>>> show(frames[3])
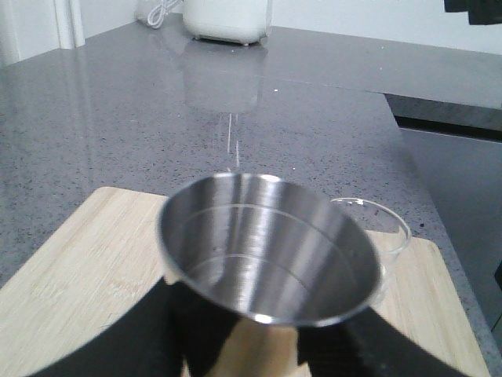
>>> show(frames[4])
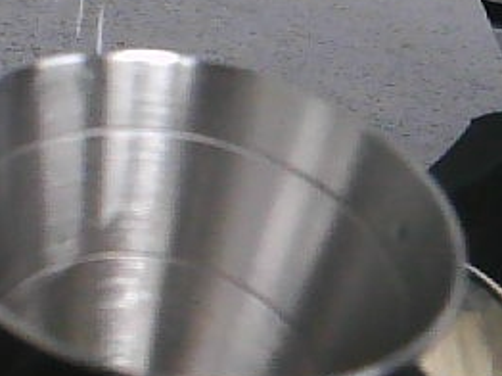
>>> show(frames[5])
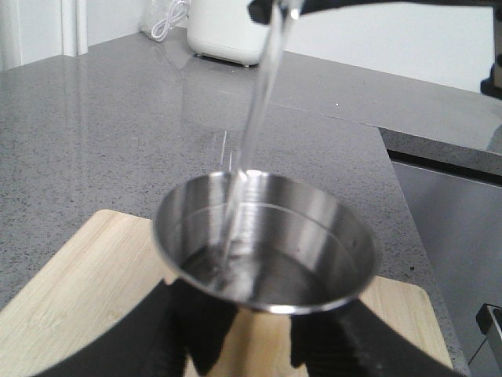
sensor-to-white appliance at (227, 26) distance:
87.4 cm
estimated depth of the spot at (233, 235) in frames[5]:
14.5 cm
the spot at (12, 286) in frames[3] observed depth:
22.9 cm
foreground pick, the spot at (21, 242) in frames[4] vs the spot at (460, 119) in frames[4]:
the spot at (21, 242) in frames[4]
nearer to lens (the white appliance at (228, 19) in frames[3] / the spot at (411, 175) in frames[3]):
the spot at (411, 175) in frames[3]
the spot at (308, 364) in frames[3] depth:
9.4 cm
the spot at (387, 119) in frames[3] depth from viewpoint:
59.3 cm
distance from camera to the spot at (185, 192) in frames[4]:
13.6 cm
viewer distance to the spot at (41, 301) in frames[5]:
23.9 cm
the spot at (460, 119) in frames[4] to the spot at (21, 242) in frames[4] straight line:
39.0 cm
